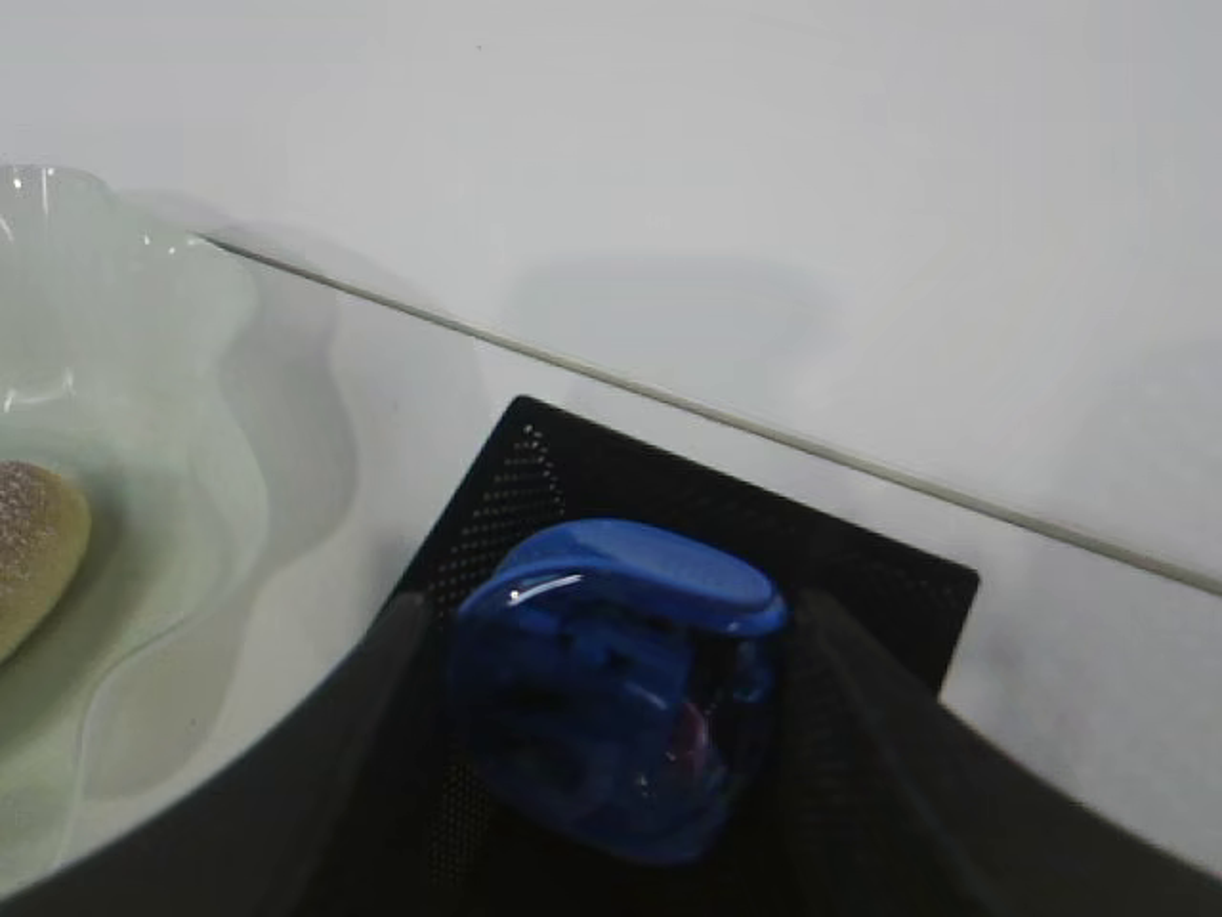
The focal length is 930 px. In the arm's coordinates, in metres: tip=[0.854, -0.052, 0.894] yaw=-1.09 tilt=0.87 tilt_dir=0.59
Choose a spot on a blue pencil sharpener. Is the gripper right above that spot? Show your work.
Blue pencil sharpener: at (613, 667)
Going straight down, the gripper lands at: (605, 618)
Gap right in the image ≈ 0.003 m
Gap up in the image ≈ -0.008 m
Image right, in the arm's axes = (cos(yaw), sin(yaw)) = (cos(-1.09), sin(-1.09)) = (0.462, -0.887)
Image up, in the arm's axes = (-sin(yaw), cos(yaw)) = (0.887, 0.462)
Move = gap right · image right + gap up · image up = 0.003 · (0.462, -0.887) + (-0.008) · (0.887, 0.462) = (-0.006, -0.006) m
Goal = tip + move = (0.854, -0.052) + (-0.006, -0.006) = (0.848, -0.058) m
Distance to move = √((-0.006)² + (-0.006)²) = 0.008 m
Lined up (within 0.02 m)? 0.008 < 0.02, so yes
